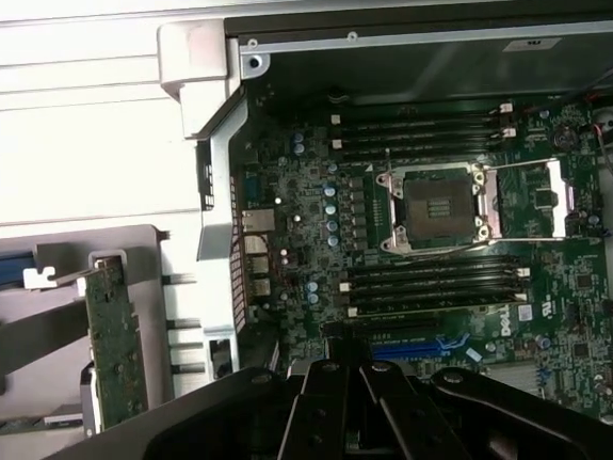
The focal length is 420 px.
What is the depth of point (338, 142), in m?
0.338
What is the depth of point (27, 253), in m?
0.322
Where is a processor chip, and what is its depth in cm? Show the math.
Location: (439, 204)
Endpoints: (405, 211), (473, 205)
Apparent span = √((473 − 405)² + (211 − 205)²) = 68 px
Actual span ≈ 5.8 cm
Distance from the camera = focal length × actual span ÷ apparent span = 420 × 5.8 ÷ 68 = 35.8 cm
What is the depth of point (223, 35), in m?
0.206
